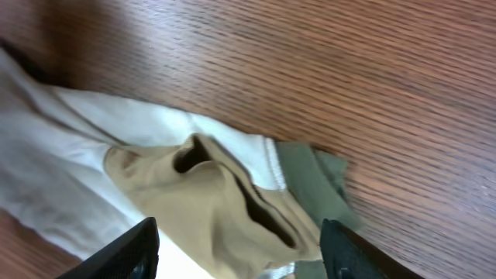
| the white cloth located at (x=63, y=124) left-right relation to gripper | left |
| the white cloth approach depth from the gripper tips | 2.3 inches |
| Camera frame vertical offset sign from the gripper's centerline for the white cloth | up |
